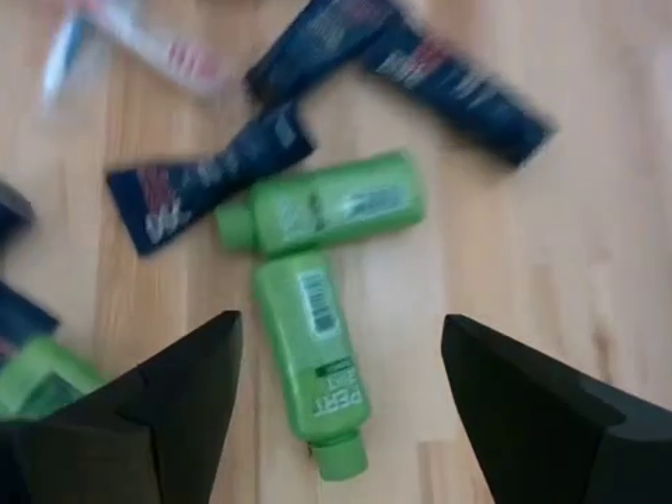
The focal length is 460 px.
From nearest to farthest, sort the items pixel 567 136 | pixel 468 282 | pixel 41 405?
pixel 41 405
pixel 468 282
pixel 567 136

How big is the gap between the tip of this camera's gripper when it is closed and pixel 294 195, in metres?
0.11

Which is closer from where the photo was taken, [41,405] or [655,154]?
[41,405]

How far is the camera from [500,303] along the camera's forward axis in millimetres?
240

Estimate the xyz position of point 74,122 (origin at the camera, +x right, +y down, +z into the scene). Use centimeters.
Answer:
(-13.5, -6.7, 22.3)

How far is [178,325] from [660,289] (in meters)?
0.25

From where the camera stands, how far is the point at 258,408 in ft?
0.70

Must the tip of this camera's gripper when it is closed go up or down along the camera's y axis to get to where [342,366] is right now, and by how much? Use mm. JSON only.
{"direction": "down", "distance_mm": 30}

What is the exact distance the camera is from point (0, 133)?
0.22m

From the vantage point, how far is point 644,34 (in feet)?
0.93

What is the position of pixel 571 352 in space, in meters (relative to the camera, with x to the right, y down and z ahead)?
(0.120, 0.051, 0.242)

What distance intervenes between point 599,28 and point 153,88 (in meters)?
0.26

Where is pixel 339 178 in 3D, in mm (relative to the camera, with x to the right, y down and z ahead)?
(1, -34, 214)

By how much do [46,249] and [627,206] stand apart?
306 mm

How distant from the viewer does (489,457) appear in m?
0.09

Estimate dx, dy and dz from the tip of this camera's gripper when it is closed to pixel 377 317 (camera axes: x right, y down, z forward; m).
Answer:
(0.018, 0.013, 0.120)

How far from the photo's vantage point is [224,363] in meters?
0.09

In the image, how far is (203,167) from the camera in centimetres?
21.2

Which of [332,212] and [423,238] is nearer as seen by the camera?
[332,212]

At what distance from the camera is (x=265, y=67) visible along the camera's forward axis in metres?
0.23

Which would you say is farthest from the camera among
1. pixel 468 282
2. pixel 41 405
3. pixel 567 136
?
pixel 567 136

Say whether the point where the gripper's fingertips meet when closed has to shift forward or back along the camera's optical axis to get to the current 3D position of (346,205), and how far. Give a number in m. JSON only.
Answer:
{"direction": "forward", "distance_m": 0.101}

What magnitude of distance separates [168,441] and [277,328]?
0.439ft

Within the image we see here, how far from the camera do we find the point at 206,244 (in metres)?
0.22

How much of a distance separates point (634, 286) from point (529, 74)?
0.13 m

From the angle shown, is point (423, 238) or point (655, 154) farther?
point (655, 154)

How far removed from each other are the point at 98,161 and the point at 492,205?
0.677ft
